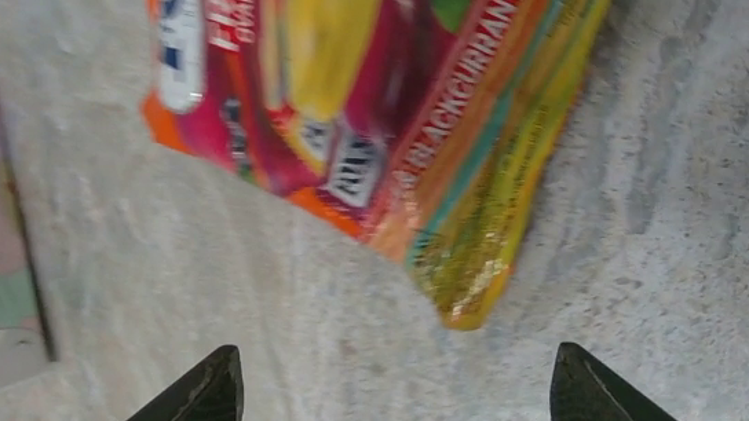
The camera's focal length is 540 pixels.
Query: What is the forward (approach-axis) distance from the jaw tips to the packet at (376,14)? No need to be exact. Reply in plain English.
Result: That'd be 5 cm.
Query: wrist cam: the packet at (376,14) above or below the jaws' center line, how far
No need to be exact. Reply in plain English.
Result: I'd say 5 cm up.
